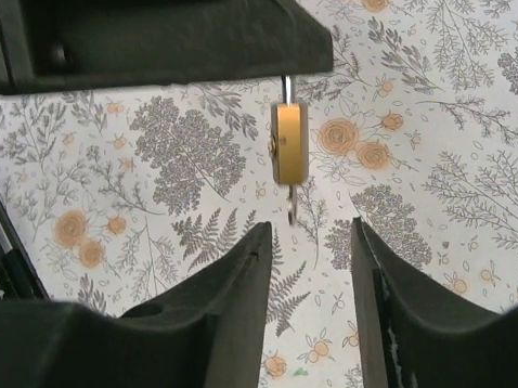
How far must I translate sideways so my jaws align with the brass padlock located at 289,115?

7 mm left.

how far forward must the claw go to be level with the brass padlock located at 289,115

About 18 mm.

